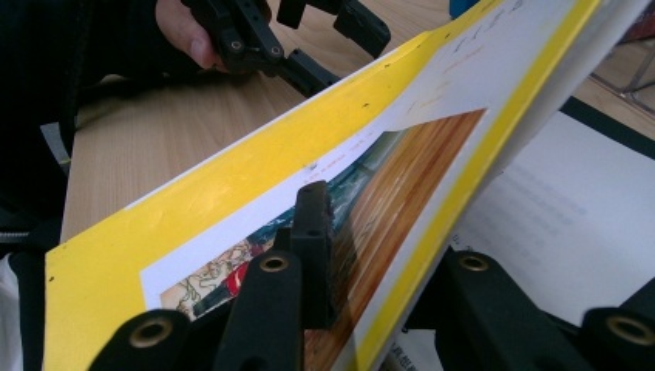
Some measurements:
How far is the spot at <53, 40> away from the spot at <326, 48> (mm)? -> Approximately 219 mm
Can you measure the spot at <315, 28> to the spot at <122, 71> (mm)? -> Approximately 182 mm
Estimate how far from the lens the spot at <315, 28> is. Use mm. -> Approximately 333 mm
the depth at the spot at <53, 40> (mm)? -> Approximately 261 mm
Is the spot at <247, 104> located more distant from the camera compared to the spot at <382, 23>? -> Yes
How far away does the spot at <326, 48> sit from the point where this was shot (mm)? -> Approximately 307 mm
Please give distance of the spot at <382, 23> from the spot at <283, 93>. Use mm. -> Approximately 95 mm
